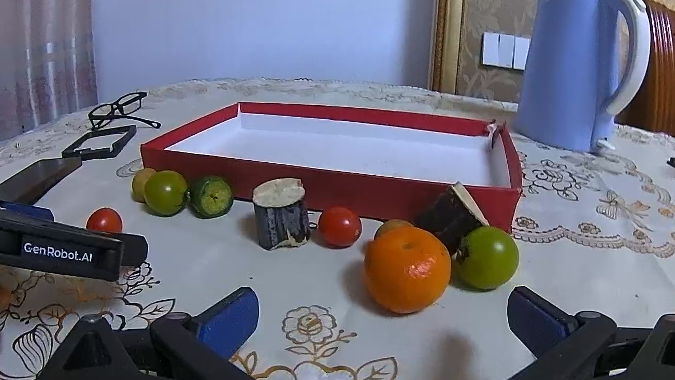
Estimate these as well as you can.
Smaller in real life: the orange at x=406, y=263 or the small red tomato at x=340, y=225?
the small red tomato
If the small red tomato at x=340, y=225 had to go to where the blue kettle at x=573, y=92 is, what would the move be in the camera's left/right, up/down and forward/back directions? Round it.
0.27 meters right, 0.16 meters up, 0.22 meters forward
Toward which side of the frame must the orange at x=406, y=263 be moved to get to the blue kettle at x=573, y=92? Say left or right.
right
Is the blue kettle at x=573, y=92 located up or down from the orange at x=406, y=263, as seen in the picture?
up
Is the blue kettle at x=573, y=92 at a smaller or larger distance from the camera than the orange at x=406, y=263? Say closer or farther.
farther
